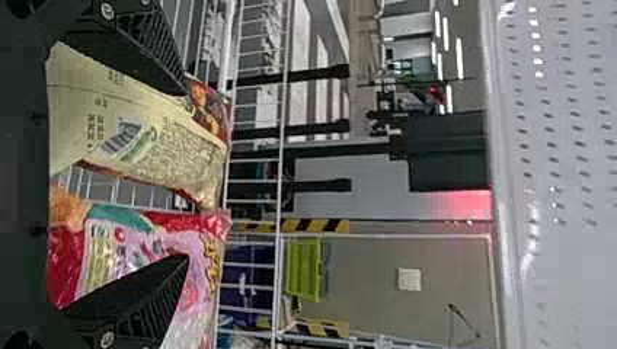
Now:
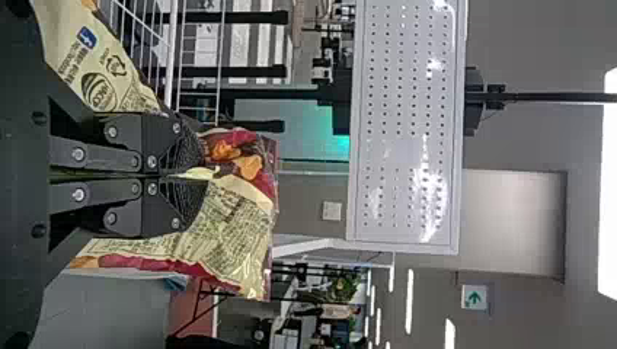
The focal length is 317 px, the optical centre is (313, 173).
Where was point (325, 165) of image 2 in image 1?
[398, 225]
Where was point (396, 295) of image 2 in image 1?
out of view
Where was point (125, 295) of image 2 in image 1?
out of view
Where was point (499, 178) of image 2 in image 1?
out of view
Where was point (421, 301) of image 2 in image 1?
out of view
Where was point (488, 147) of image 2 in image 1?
hidden
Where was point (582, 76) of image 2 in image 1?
out of view
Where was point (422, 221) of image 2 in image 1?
out of view
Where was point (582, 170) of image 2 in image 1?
out of view
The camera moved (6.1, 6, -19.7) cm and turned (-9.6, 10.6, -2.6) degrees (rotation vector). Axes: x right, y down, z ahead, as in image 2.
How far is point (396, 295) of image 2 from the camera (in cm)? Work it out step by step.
Match in image 1: out of view, so can't triangulate
Estimated depth ≈ 326.7 cm
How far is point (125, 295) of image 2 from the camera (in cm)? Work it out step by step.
Match in image 1: out of view, so can't triangulate
Estimated depth ≈ 186.8 cm
